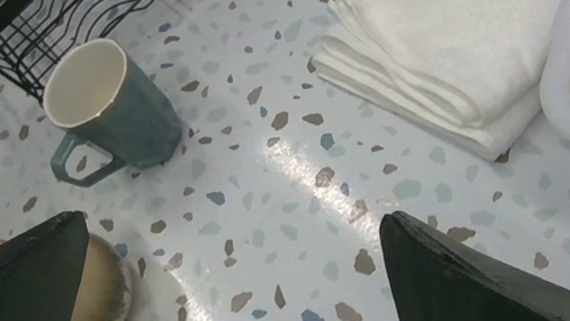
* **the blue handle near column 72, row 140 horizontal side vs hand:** left
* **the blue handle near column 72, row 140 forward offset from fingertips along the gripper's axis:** 20.2 centimetres
